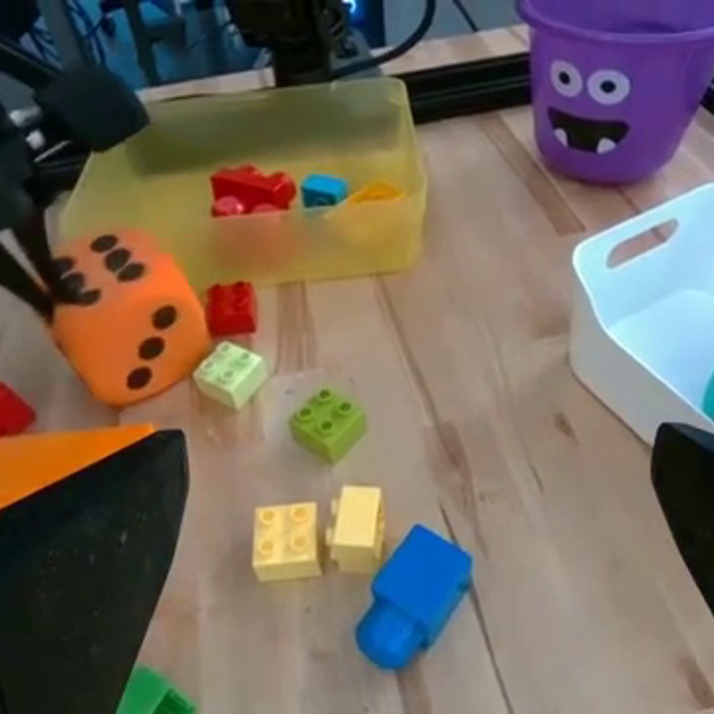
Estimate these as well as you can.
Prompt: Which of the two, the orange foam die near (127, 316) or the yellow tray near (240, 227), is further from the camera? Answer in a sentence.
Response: Of the orange foam die near (127, 316) and the yellow tray near (240, 227), the camera is farther from the yellow tray.

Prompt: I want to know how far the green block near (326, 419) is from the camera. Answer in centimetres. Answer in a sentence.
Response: In camera coordinates, the green block near (326, 419) has a depth of 36.5 cm.

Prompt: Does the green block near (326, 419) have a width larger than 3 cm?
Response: Yes.

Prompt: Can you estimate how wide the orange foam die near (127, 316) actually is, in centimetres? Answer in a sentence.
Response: The true width of the orange foam die near (127, 316) is 8.1 cm.

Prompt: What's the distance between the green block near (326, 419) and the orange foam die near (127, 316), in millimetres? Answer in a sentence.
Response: The straight-line distance between the green block near (326, 419) and the orange foam die near (127, 316) is 128 mm.

